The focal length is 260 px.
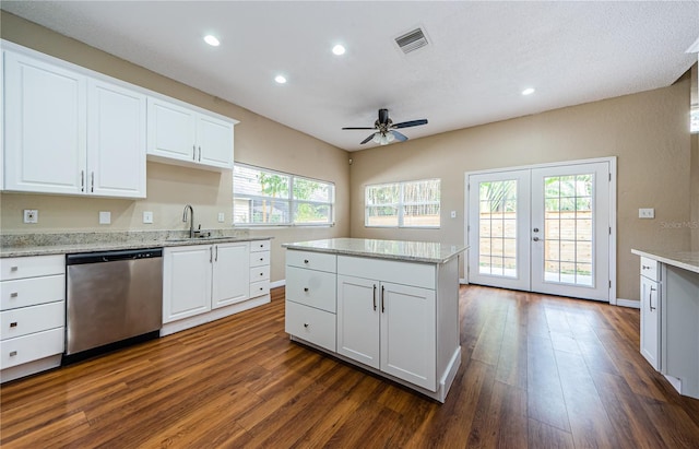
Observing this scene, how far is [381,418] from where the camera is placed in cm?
150

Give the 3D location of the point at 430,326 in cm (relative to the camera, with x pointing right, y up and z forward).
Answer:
(51, -64, 161)

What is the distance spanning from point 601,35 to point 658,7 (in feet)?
1.11

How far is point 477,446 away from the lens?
1312mm

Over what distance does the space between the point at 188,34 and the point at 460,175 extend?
4.27 m

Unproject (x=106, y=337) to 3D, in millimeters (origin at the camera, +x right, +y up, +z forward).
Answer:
(-2066, -956, 2186)

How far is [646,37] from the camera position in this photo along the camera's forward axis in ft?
7.70

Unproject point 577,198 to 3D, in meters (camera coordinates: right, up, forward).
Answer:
(3.31, 0.38, 3.74)

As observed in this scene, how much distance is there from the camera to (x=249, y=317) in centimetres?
308

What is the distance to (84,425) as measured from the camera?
1.43m

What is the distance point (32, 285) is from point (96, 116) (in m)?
1.51

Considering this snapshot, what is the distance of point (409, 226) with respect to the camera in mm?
5301

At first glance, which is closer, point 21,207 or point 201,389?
point 201,389

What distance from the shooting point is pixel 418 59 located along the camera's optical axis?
2.71 metres

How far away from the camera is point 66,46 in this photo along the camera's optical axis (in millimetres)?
2438

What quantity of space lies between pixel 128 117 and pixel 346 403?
3208 mm

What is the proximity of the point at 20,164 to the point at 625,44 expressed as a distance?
5.36 m

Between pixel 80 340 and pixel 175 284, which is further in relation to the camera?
pixel 175 284

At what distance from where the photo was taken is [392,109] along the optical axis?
12.8ft

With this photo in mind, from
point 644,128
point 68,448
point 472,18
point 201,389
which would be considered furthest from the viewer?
point 644,128

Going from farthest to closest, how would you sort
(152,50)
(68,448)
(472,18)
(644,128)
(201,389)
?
(644,128) → (152,50) → (472,18) → (201,389) → (68,448)

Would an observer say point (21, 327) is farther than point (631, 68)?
No

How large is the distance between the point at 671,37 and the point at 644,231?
7.37 ft
